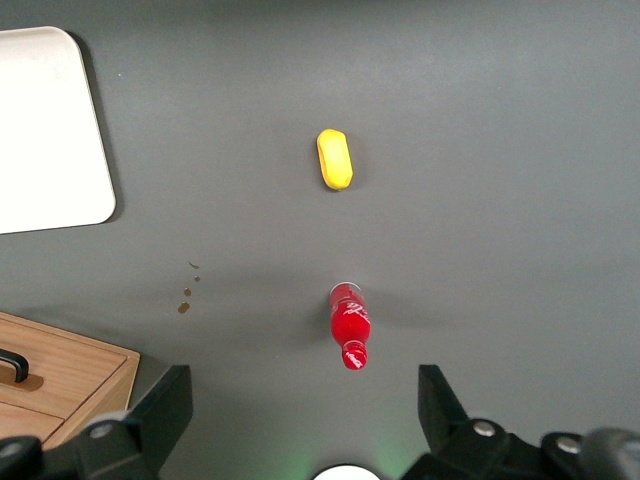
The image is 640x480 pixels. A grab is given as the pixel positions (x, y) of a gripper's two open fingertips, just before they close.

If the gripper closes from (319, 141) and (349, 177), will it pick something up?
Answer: No

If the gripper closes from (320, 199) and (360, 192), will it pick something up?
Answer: No

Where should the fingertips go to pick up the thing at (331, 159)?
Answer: [[313, 163], [355, 155]]

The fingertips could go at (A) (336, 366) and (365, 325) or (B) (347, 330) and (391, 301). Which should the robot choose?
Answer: A

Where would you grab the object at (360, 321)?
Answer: [[325, 359], [383, 340]]

